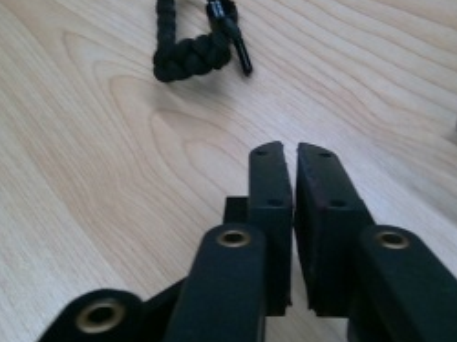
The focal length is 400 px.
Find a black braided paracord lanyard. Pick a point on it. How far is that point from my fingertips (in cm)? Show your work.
Where the fingertips would meet: at (288, 185), depth ≈ 11.2 cm
Black braided paracord lanyard: at (185, 57), depth ≈ 14.7 cm
Forward = object depth − fingertip depth = 14.7 − 11.2 = 3.5 cm
Right of the fingertips ≈ -3.5 cm
Down from the fingertips ≈ -4.5 cm
Total distance = √(forward² + right² + down²) = √(3.5² + (-3.5)² + (-4.5)²) = 6.7 cm
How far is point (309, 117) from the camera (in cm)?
14.8
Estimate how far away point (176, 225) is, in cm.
12.8
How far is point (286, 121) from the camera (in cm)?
14.9
